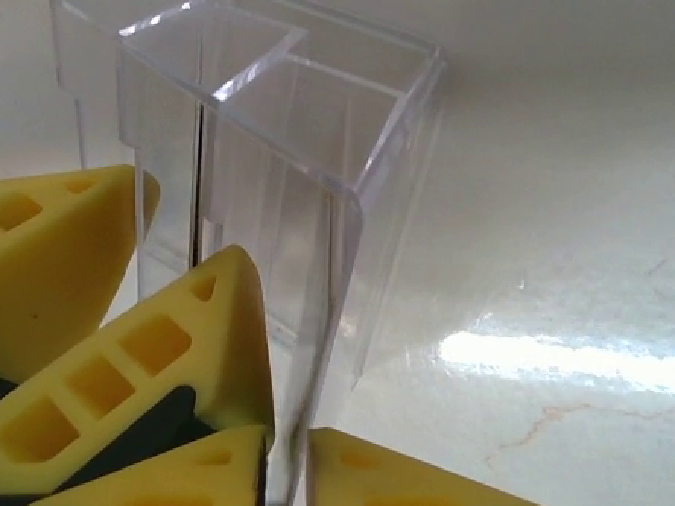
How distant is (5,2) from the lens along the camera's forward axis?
0.734 ft

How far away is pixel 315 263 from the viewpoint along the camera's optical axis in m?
0.16

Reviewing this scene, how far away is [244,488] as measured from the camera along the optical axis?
0.231ft

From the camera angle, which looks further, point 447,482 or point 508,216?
point 508,216

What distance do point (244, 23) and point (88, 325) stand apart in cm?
8.6

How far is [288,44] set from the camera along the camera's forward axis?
139 mm

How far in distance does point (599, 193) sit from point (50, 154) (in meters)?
0.22

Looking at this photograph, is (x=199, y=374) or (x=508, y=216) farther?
(x=508, y=216)

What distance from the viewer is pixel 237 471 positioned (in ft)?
0.24

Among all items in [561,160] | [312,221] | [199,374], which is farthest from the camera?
[312,221]

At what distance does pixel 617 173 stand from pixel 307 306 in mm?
83

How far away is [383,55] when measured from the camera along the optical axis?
0.444ft

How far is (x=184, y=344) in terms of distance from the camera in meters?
0.10

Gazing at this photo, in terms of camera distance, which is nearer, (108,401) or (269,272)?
(108,401)

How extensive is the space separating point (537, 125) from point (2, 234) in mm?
114

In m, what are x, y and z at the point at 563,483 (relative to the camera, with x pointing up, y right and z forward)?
(-0.058, 0.056, 0.157)

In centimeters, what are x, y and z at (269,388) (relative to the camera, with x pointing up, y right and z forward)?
(-2.7, -1.4, 11.9)

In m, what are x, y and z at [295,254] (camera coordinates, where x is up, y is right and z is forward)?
(0.000, -0.011, 0.157)

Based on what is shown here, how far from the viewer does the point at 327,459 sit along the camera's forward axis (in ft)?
0.26

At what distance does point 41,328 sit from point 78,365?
0.155 ft

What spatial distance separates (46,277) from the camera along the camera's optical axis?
12.9 cm

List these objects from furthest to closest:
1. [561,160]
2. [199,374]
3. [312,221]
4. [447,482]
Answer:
[312,221], [561,160], [199,374], [447,482]

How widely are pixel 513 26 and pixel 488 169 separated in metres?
0.03
